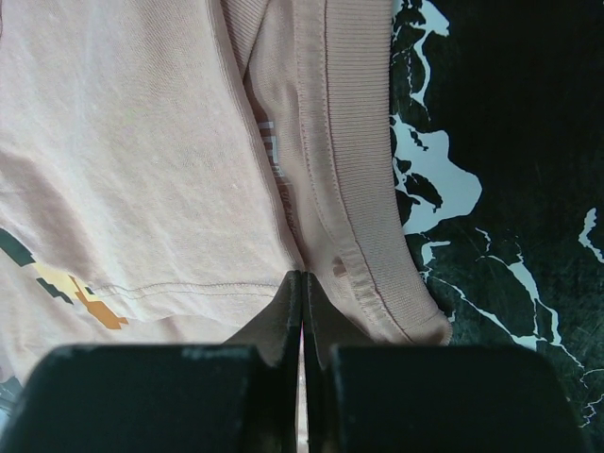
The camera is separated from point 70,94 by 14 cm.
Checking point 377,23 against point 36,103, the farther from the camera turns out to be point 36,103.
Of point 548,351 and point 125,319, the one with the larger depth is point 125,319.
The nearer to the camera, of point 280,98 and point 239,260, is point 280,98.
